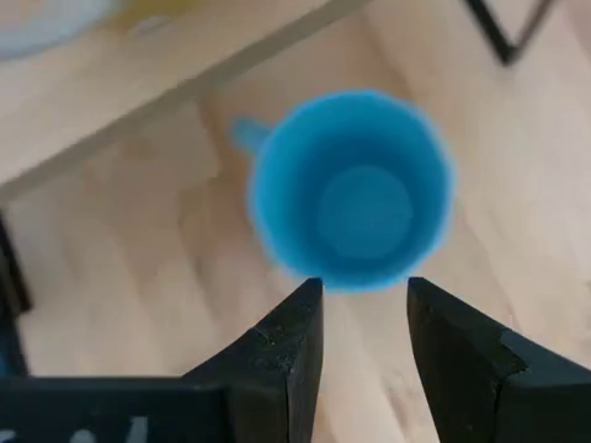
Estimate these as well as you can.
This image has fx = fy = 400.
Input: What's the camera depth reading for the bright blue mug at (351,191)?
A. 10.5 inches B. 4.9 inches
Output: A. 10.5 inches
